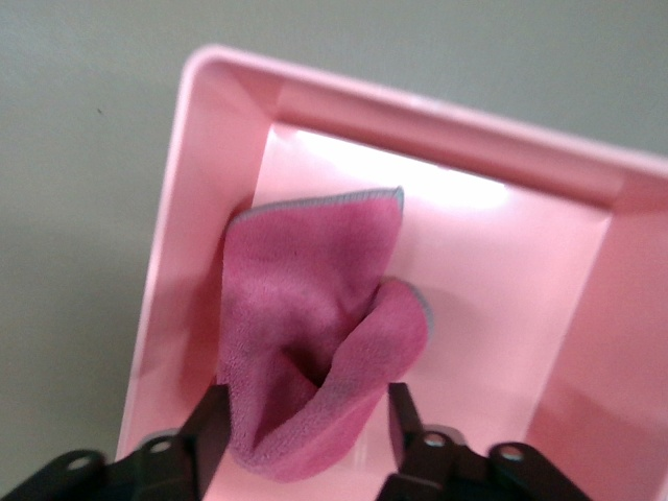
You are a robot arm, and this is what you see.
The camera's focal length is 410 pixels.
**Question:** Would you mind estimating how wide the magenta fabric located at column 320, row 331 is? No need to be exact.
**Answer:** It's about 5 inches across.

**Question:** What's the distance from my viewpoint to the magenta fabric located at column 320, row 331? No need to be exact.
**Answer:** I'd estimate 10 inches.

